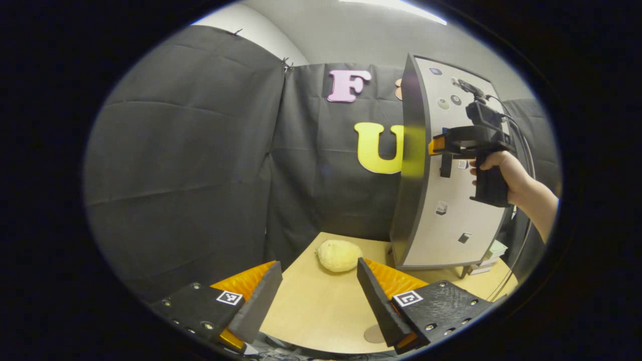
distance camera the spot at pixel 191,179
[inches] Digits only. 21
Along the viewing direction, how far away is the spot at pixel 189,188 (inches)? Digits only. 21
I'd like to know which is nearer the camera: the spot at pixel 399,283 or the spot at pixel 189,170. spot at pixel 399,283
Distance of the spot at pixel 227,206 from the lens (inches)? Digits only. 28
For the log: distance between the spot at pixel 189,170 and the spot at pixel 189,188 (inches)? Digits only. 4
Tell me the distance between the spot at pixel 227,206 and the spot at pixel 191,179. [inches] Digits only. 10
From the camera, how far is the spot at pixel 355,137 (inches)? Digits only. 34
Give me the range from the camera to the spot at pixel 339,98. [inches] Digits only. 36
